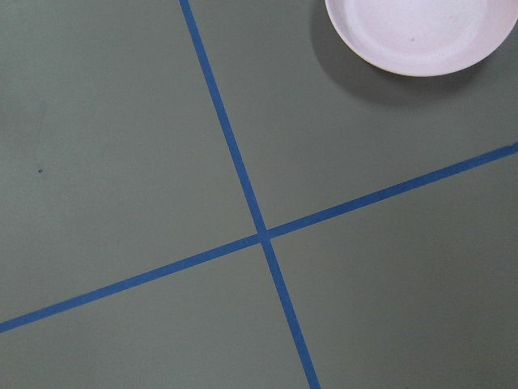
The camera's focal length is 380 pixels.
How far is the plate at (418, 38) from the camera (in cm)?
38.0
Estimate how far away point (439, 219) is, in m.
0.379
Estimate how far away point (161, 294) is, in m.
0.394
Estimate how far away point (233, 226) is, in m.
0.396
